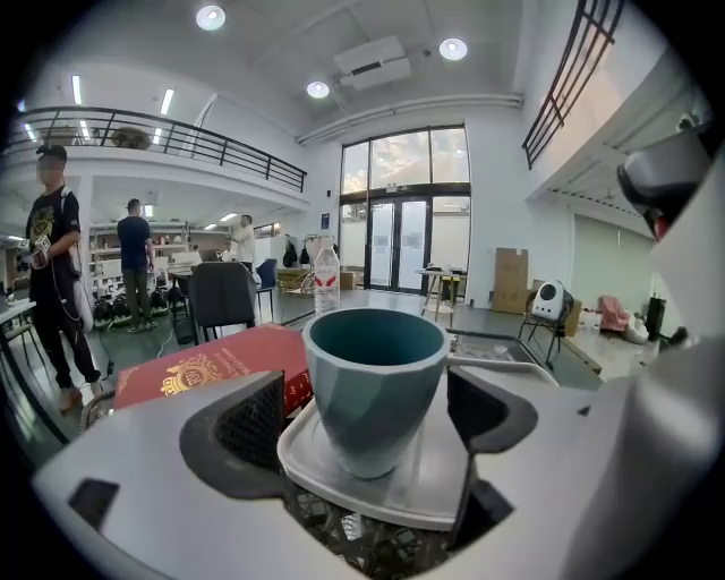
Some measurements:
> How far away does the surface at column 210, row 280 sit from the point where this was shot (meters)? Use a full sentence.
The camera is separated from the surface at column 210, row 280 by 0.79 m.
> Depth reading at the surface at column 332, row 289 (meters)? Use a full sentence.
The surface at column 332, row 289 has a depth from the camera of 0.41 m.
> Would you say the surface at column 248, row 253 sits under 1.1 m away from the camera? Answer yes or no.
No.
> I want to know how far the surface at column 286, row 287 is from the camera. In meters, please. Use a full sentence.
The surface at column 286, row 287 sits 3.68 m from the camera.
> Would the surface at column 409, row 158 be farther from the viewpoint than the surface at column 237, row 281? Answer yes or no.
Yes.
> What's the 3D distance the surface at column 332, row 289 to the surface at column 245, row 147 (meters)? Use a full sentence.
distance from the surface at column 332, row 289 to the surface at column 245, row 147 is roughly 4.73 m
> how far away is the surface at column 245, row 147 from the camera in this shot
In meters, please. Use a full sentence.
From the lens, the surface at column 245, row 147 is about 2.72 m away.
